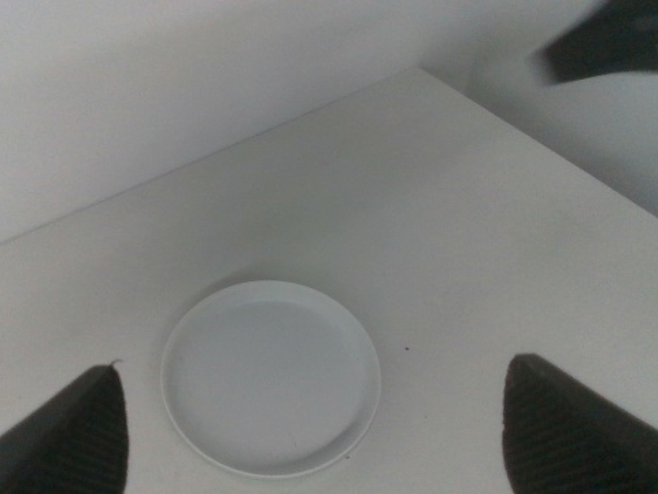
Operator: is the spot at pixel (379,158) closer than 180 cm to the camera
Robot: yes
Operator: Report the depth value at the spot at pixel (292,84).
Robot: The spot at pixel (292,84) sits about 78.0 cm away.
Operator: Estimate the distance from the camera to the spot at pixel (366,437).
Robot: Depth: 52.3 cm.
